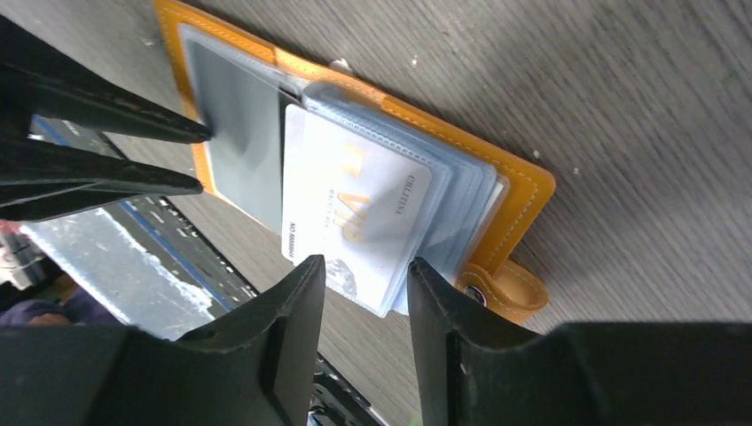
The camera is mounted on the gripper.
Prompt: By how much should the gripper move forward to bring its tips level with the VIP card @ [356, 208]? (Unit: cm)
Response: 1.1 centimeters.

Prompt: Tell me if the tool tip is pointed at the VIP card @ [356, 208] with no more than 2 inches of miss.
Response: yes

